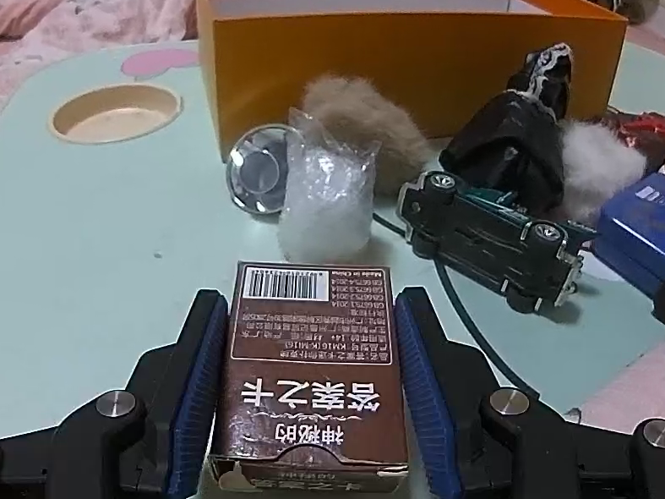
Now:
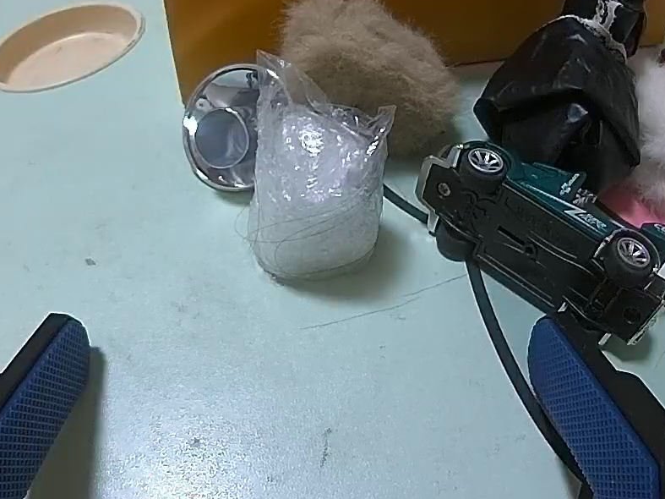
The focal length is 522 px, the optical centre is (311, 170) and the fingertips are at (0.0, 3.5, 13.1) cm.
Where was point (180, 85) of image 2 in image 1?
[220, 143]
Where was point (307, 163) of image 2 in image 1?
[323, 178]
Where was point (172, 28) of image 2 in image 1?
[219, 99]
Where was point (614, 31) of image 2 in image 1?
[543, 99]
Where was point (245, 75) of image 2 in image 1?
[277, 130]
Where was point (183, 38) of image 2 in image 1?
[226, 107]
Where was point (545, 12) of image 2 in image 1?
[494, 89]
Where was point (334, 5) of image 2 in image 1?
[339, 84]
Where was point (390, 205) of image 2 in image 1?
[379, 225]
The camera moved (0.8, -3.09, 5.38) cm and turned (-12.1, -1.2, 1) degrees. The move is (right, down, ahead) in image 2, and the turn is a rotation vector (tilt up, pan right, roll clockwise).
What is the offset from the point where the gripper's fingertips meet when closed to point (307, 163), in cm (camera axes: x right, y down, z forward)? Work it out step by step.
Same point in image 1: (323, 178)
Lens distortion: small
With the camera's turn undone = (323, 178) rotated by (12.1, 1.2, -1) degrees = (333, 66)
Shift in y = 66 - 163 = -97 px
Pixels from centre = 66 - 170 = -104 px
Depth = (focal length * move down - pixels from centre * move ahead) / shift = (522 * (-3.09) - (-104) * 5.38) / (-97) = (-1612.98 - (-559.52)) / (-97) = -1053.46 / (-97) = 10.9 cm
Right of the camera = (x - centre x) * depth / focal length = (307 - 311) * 10.9 / 522 = -0.1 cm
Down from the camera = (y - centre y) * depth / focal length = (163 - 170) * 10.9 / 522 = -0.1 cm
From the fingertips = (right, down, depth) - fingertips = (-0.1, -0.1, 10.9) - (0.0, 3.5, 13.1) = (-0.1, -3.6, -2.2) cm
Between the fingers? no
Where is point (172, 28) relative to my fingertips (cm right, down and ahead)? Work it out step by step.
Same point in image 1: (219, 99)
Lens distortion: too large to triangulate
Depth ~ 15.6 cm
Right of the camera ~ -4.4 cm
Down from the camera ~ -4.5 cm
From the fingertips = (right, down, depth) - fingertips = (-4.4, -4.5, 15.6) - (0.0, 3.5, 13.1) = (-4.4, -8.0, 2.5) cm
Between the fingers? no
